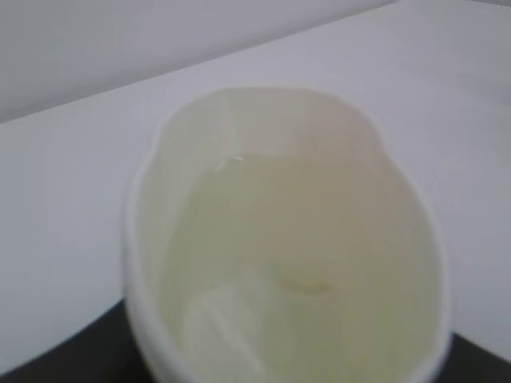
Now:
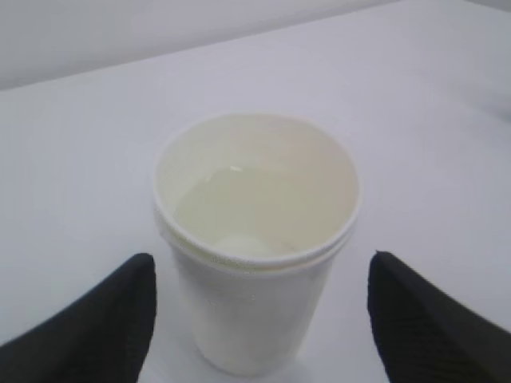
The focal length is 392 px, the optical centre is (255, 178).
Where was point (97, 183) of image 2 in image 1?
[72, 243]
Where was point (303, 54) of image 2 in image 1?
[300, 63]
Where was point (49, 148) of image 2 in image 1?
[9, 201]
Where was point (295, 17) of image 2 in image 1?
[284, 25]
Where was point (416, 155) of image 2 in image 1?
[461, 166]
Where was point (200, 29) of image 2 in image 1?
[182, 45]
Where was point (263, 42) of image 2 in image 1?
[253, 54]
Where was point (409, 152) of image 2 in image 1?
[453, 163]
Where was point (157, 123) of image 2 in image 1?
[144, 156]
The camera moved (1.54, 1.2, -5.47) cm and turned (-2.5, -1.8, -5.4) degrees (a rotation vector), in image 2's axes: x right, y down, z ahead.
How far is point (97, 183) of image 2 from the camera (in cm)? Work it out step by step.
Same point in image 1: (72, 243)
Lens distortion: small
Corrected for the turn = (72, 243) rotated by (2.5, 1.8, 5.4) degrees = (83, 208)
Parallax in y = 208 - 183 = 25 px
Pixels from centre = 208 - 178 = 30 px
Depth = (focal length × move down - pixels from centre × move ahead) / parallax = (392 × 1.2 - 30 × (-5.47)) / 25 = (470.4 - (-164.1)) / 25 = 634.5 / 25 = 25.4 cm
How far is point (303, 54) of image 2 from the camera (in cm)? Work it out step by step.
Same point in image 1: (300, 63)
Lens distortion: small
Corrected for the turn = (300, 63) rotated by (2.5, 1.8, 5.4) degrees = (325, 49)
Parallax in x = 325 - 303 = 22 px
Pixels from centre = 325 - 255 = 70 px
Depth = (focal length × move right - pixels from centre × move ahead) / parallax = (392 × 1.54 - 70 × (-5.47)) / 22 = (603.68 - (-382.9)) / 22 = 986.58 / 22 = 44.8 cm
